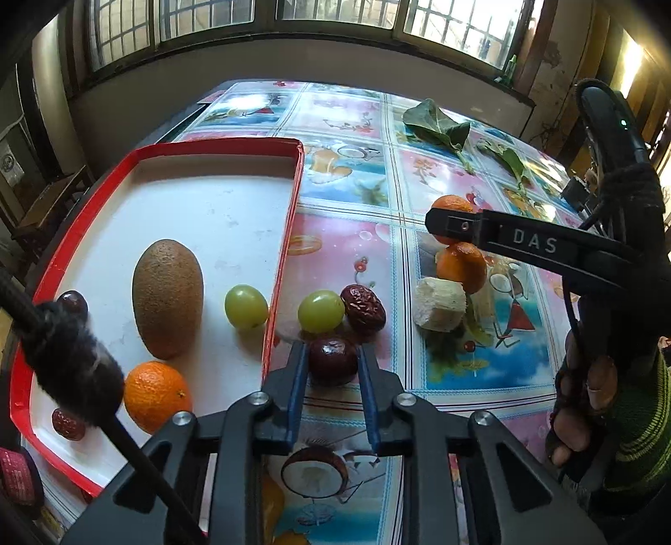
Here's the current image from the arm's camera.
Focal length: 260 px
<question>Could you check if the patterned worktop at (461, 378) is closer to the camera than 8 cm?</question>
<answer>no</answer>
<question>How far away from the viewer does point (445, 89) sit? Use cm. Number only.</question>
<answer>83.5</answer>
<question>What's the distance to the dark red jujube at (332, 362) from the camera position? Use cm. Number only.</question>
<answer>11.4</answer>
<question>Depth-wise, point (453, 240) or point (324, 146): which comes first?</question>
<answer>point (453, 240)</answer>
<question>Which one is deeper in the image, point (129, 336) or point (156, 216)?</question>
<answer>point (156, 216)</answer>
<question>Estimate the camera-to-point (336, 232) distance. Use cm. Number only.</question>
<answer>18.8</answer>
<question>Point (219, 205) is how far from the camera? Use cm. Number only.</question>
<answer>18.7</answer>
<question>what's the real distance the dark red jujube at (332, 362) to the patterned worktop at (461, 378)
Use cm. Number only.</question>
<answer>8.5</answer>
